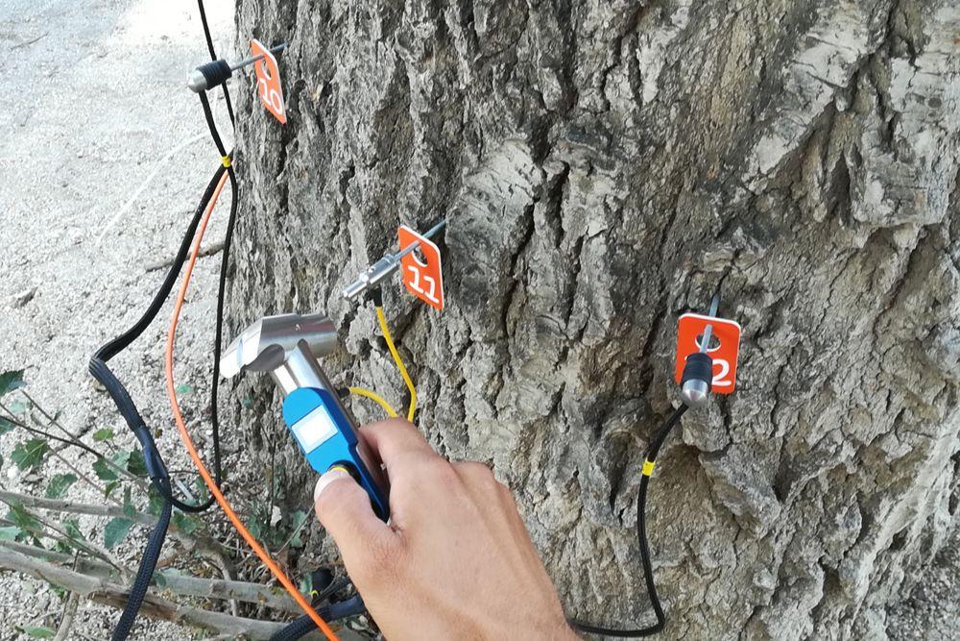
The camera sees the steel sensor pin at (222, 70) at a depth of 109.5 cm.
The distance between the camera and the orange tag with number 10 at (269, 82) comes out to 112.4 cm.
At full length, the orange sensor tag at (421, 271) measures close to 6.5 cm.
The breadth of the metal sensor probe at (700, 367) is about 1.8 cm.
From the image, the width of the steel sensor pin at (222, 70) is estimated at 1.7 cm.
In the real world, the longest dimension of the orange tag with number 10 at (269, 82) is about 7.1 cm.
